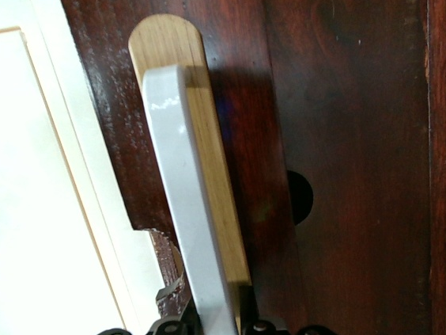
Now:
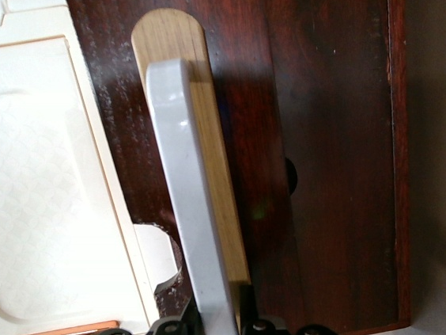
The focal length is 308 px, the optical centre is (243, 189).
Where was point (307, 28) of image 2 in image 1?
[325, 13]
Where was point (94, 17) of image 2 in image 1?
moved
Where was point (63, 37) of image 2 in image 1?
[15, 29]
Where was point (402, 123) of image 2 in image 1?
[441, 130]
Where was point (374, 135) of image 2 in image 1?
[407, 144]
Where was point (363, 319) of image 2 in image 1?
out of view
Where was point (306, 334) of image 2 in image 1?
on the gripper
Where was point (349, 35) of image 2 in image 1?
[378, 21]
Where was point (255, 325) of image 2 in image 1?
on the gripper
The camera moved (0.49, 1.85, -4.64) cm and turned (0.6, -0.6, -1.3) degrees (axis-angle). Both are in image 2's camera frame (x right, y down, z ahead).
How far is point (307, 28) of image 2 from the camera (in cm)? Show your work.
In image 1: (325, 13)
Lens distortion: small
With the camera's turn undone = (325, 13) rotated by (-0.6, 0.6, 1.3) degrees = (332, 19)
Disparity in x = 332 − 307 = 25 px
Pixels from centre = 332 − 243 = 89 px
Depth = (focal length × move right − pixels from centre × move ahead) / disparity = (308 × 0.49 − 89 × (-4.64)) / 25 = (150.92 − (-412.96)) / 25 = 563.88 / 25 = 22.6 cm
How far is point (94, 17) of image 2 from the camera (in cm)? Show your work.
In image 1: it moved, so can't triangulate
Depth ≈ 12.1 cm
